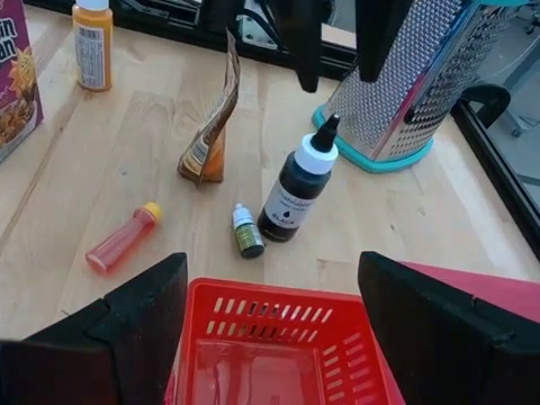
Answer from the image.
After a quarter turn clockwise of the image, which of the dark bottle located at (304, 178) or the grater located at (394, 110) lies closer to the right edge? the grater
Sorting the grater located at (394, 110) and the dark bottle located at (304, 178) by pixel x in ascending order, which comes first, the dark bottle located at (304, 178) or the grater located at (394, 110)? the dark bottle
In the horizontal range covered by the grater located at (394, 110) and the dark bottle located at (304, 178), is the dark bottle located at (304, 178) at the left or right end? left
